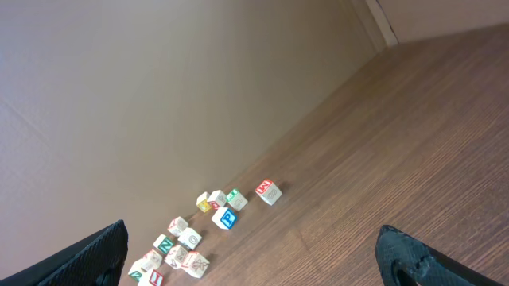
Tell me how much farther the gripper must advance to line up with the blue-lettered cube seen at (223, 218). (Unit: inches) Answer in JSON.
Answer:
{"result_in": 12.3}
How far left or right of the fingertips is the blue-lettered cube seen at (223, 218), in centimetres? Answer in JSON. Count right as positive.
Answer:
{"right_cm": -5.5}
